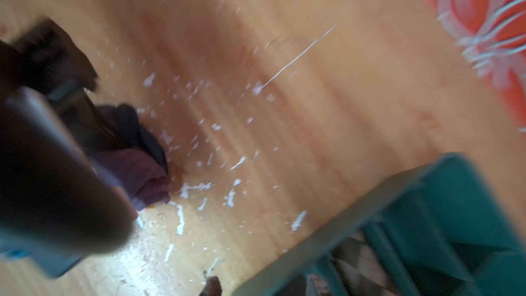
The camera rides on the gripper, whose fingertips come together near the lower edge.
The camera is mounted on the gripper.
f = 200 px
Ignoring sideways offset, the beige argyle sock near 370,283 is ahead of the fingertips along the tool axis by 72mm.
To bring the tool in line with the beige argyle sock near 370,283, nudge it right.
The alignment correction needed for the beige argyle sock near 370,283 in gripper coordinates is 108mm right and 100mm down.
